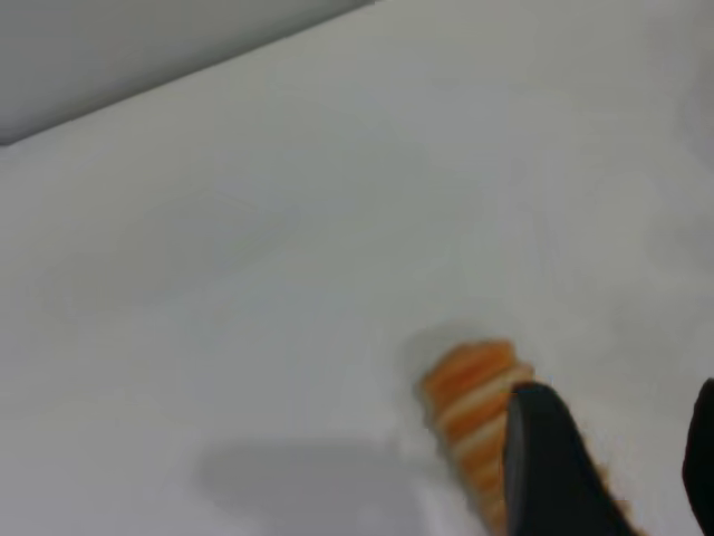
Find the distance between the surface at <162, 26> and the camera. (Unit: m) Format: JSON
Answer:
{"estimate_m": 0.418}
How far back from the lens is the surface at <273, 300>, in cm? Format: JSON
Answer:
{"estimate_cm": 39.5}
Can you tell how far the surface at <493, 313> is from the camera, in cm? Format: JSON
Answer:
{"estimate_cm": 39.8}
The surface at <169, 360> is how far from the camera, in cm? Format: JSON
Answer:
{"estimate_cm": 38.2}
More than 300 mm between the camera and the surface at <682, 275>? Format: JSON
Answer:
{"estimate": true}
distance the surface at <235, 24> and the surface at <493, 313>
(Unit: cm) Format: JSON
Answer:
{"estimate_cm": 24.8}
